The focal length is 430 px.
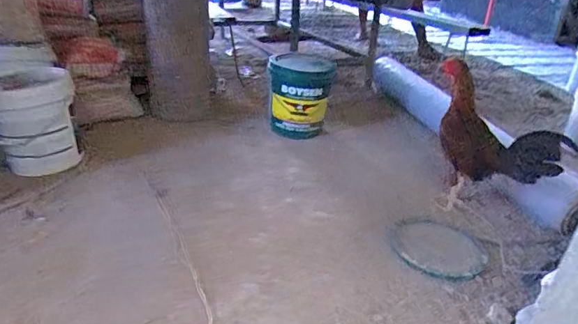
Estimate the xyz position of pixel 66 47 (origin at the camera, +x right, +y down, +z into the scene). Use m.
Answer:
(-1.093, -0.566, 2.147)

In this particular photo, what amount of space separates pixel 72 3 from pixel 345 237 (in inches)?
69.02

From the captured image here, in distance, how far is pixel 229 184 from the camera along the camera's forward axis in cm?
161.6

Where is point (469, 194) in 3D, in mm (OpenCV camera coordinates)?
(656, 119, 1577)

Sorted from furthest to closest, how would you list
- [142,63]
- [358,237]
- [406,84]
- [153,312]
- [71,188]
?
[406,84], [142,63], [71,188], [358,237], [153,312]

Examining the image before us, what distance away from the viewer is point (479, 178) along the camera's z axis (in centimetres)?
156.1

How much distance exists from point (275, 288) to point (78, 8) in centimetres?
174.9

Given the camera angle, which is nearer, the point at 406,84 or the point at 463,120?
the point at 463,120

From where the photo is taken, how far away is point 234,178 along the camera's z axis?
1.651 meters

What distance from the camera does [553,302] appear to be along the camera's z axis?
45.2 cm

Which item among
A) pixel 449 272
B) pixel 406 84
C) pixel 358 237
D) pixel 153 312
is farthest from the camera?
pixel 406 84

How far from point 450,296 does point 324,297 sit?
34.3 centimetres

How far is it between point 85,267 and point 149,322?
296 mm

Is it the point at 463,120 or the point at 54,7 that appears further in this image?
the point at 54,7

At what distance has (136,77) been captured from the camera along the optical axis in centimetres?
205.1

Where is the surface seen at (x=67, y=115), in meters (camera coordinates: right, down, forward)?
(-0.813, -0.171, 1.598)

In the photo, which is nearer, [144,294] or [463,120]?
[144,294]

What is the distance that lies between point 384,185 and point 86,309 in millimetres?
1101

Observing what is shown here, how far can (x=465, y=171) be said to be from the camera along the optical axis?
159.4 centimetres

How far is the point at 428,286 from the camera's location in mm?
1188

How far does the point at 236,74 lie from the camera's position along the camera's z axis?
9.272 feet

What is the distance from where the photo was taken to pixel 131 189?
1531 mm

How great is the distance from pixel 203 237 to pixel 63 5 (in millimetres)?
1577
